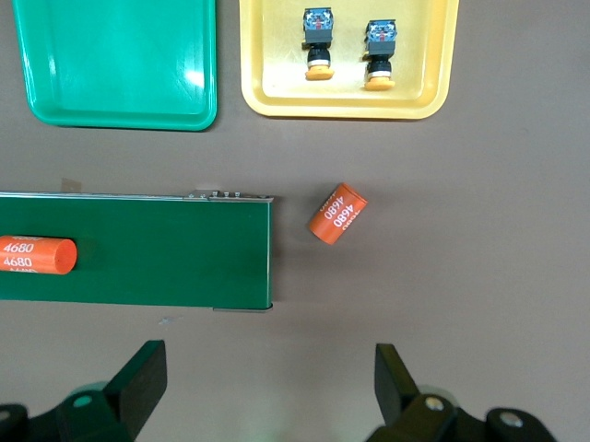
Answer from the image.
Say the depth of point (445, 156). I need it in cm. About 49.9 cm.
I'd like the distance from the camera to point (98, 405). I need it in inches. About 4.1 in.
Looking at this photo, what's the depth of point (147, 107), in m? About 0.491 m.
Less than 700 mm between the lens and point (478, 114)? Yes.
